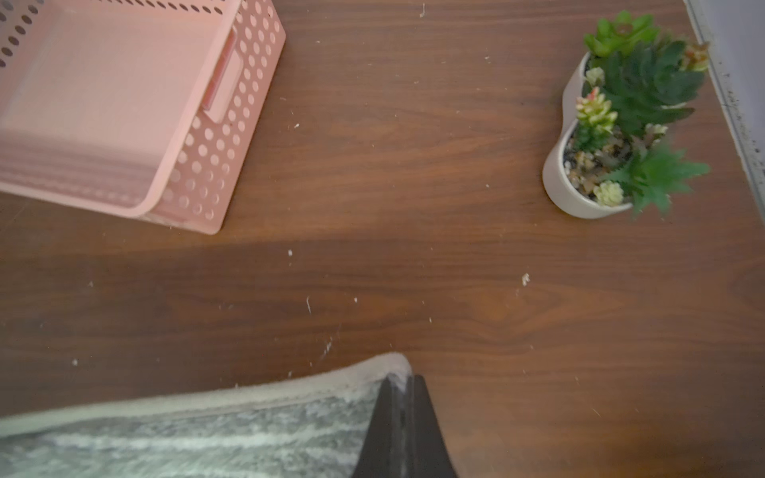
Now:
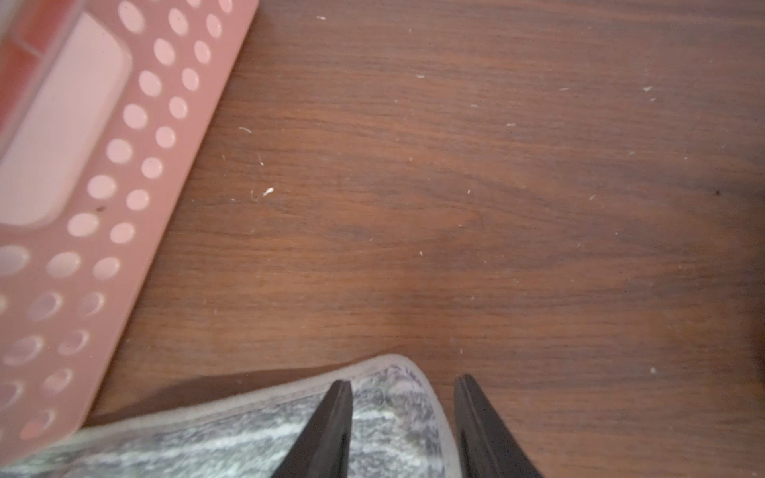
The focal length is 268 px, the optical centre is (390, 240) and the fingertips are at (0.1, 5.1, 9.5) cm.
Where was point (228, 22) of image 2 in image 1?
[277, 38]
